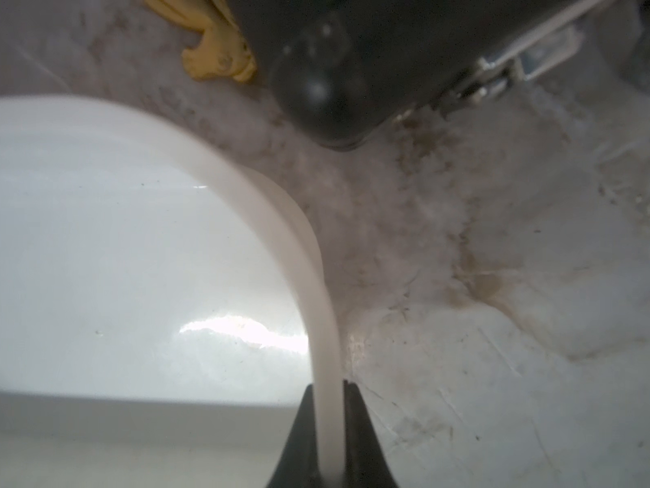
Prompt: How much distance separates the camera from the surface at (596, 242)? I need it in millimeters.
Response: 105 millimeters, roughly.

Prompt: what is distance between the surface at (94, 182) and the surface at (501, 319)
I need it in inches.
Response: Straight line: 7 inches.

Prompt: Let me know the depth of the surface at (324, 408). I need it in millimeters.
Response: The surface at (324, 408) sits about 68 millimeters away.

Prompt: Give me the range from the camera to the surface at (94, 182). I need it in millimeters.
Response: The camera is 103 millimeters from the surface at (94, 182).

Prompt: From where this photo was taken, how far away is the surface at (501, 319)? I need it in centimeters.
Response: That's 12 centimeters.

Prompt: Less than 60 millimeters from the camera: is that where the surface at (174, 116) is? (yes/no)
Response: No.

